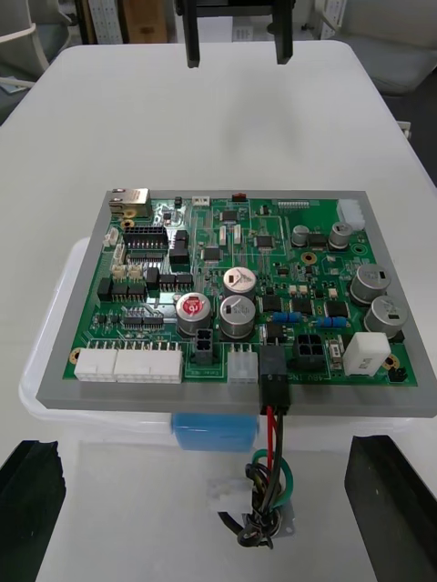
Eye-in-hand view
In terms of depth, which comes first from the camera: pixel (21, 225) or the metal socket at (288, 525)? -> the metal socket at (288, 525)
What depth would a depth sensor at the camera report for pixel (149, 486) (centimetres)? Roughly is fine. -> 28 cm
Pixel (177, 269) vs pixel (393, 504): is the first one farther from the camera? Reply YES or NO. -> YES
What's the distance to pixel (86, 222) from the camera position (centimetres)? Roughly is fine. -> 48 cm
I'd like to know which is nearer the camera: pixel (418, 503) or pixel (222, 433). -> pixel (418, 503)
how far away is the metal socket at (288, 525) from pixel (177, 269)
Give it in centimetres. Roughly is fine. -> 18 cm
